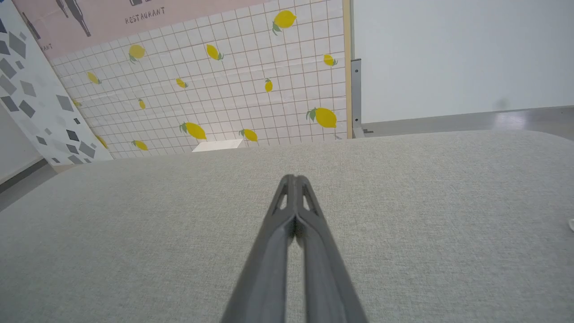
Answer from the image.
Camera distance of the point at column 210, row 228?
~0.26 m
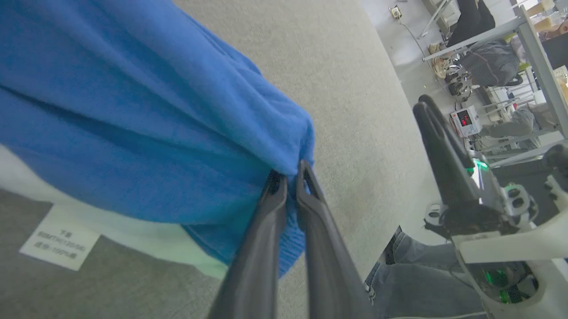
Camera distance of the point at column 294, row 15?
~0.28 m
